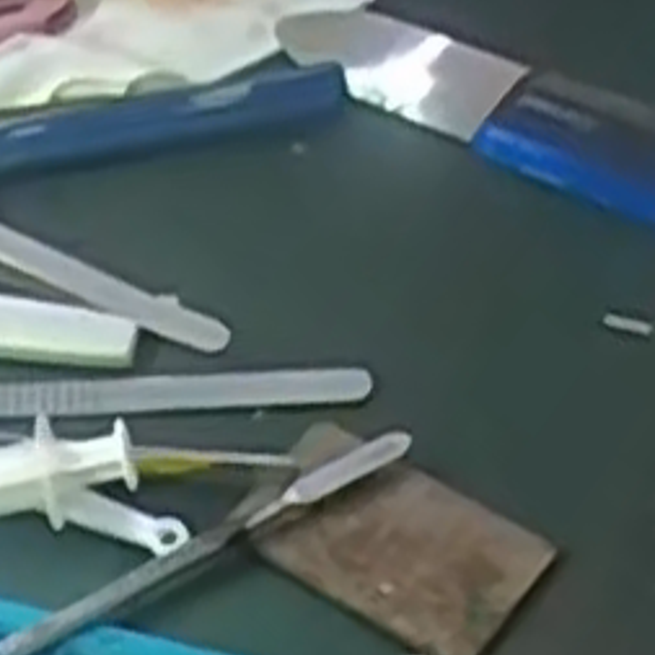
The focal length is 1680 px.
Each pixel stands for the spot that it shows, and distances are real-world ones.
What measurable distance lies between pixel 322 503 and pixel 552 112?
137mm

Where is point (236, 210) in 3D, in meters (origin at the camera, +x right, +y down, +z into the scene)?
(-0.025, -0.032, 0.471)

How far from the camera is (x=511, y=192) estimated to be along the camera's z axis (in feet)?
1.429

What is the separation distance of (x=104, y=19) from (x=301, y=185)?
0.072 metres

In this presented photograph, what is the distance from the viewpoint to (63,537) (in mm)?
352

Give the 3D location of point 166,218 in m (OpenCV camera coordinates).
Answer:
(-0.043, -0.029, 0.455)

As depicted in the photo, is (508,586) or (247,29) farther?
(247,29)

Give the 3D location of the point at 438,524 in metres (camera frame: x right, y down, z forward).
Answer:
(0.023, 0.041, 0.355)

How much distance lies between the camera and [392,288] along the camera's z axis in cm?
48.2

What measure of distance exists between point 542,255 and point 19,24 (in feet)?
0.510

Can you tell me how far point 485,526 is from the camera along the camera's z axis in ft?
1.157

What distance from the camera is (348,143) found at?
461mm

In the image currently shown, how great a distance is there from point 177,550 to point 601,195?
145 millimetres

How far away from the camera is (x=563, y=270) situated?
0.441 m

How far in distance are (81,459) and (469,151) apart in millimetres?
145

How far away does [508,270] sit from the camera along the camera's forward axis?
1.487 feet

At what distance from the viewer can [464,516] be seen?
0.355 metres

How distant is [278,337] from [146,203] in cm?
7.2

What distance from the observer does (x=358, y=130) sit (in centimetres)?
45.6
